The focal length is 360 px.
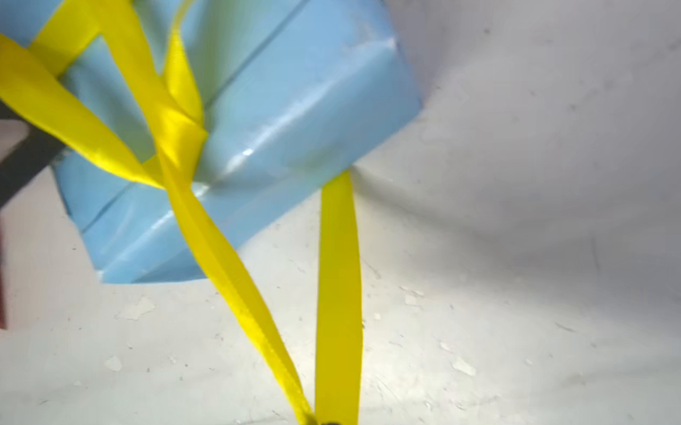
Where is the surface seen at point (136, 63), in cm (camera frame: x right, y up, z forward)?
(-6.1, 4.1, 10.7)

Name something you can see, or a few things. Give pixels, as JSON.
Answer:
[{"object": "yellow ribbon", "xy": [252, 316]}]

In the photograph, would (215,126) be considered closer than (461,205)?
Yes

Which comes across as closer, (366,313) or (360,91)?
(360,91)

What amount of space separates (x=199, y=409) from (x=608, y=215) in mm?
235

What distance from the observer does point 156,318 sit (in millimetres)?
225

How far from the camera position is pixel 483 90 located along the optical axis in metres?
0.16

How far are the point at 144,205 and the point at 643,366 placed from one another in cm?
19.5

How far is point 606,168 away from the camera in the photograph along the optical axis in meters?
0.15

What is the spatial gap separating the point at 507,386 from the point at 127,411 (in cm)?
24.6

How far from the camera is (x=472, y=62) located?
160 mm

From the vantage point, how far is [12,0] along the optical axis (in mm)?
137

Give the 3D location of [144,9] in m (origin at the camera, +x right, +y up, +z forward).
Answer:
(-0.063, 0.061, 0.116)

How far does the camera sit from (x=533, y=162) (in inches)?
6.06

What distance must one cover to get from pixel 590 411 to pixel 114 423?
0.957 feet

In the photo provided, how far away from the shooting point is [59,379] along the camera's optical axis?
0.26 metres

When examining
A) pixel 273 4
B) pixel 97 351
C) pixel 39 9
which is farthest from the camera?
pixel 97 351

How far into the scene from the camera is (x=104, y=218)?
127mm
